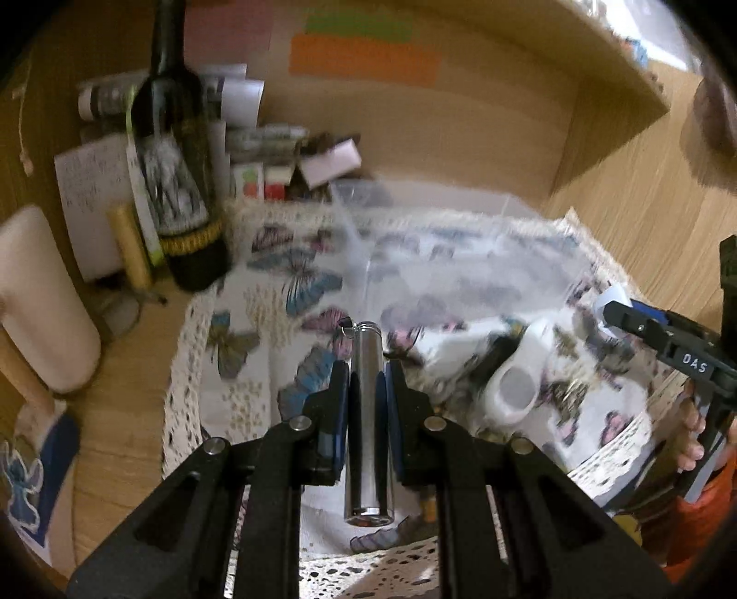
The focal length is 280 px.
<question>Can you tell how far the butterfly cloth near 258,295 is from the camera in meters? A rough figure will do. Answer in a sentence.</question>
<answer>The range from the camera to the butterfly cloth near 258,295 is 0.24 metres.</answer>
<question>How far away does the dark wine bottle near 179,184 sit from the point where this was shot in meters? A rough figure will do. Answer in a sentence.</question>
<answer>The range from the camera to the dark wine bottle near 179,184 is 0.18 metres.</answer>
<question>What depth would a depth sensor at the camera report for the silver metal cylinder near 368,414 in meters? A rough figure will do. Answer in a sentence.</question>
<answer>From the look of it, the silver metal cylinder near 368,414 is 0.10 metres from the camera.</answer>
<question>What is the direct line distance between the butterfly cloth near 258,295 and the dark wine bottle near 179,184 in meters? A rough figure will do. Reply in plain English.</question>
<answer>Straight-line distance, the butterfly cloth near 258,295 to the dark wine bottle near 179,184: 0.12 metres.</answer>
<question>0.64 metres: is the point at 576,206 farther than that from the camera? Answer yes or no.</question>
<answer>no</answer>
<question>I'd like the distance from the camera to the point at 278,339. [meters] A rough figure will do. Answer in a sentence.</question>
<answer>Seen from the camera, the point at 278,339 lies at a depth of 0.21 metres.</answer>
